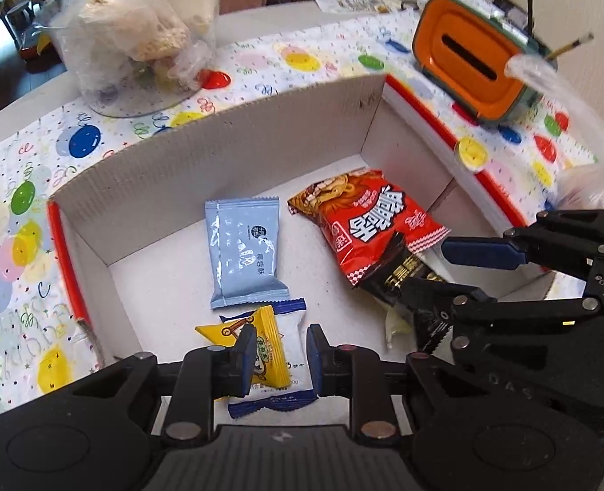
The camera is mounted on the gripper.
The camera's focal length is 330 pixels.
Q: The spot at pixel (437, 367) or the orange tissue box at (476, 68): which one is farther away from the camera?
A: The orange tissue box at (476, 68) is deeper.
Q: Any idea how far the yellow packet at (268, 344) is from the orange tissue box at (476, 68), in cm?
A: It's about 44 centimetres.
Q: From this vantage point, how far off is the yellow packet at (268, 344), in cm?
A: About 22 centimetres.
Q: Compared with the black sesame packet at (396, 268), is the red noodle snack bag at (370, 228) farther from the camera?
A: Yep.
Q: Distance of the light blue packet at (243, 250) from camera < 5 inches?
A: Nope.
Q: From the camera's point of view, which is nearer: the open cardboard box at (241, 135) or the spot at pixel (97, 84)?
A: The open cardboard box at (241, 135) is nearer the lens.
